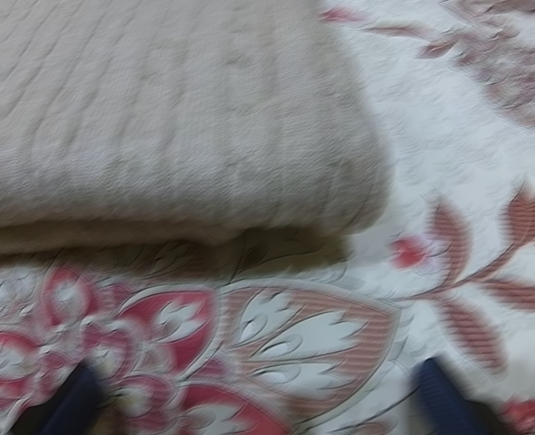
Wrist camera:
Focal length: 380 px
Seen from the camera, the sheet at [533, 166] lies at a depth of 19cm.
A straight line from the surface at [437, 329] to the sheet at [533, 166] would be 14cm long.
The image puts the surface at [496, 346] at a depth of 13cm.
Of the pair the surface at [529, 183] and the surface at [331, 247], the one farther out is the surface at [529, 183].
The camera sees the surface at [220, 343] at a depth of 13cm.
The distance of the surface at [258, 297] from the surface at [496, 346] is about 10cm.
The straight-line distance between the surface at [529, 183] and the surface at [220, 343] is 19cm.
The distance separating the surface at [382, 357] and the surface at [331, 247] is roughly 5cm.
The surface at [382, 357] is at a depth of 13cm.
